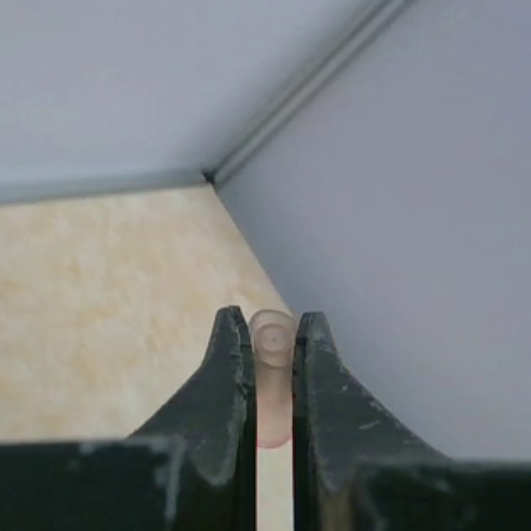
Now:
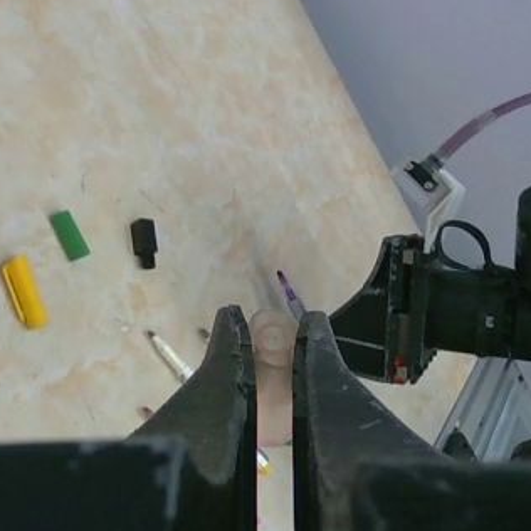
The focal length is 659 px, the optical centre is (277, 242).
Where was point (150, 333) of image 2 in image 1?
out of view
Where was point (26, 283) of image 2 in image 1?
out of view
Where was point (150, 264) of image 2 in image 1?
out of view
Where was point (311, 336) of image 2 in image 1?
on the gripper
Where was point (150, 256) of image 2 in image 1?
out of view
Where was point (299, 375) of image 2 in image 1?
on the gripper
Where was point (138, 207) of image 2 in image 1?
out of view
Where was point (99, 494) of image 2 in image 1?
on the gripper
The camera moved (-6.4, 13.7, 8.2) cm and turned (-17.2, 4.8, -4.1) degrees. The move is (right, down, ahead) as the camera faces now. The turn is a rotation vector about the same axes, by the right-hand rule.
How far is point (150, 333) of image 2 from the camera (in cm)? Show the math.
In image 1: out of view, so can't triangulate
Depth by eye ≈ 42.9 cm
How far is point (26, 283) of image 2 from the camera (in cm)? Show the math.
In image 1: out of view, so can't triangulate
Depth by eye ≈ 36.7 cm
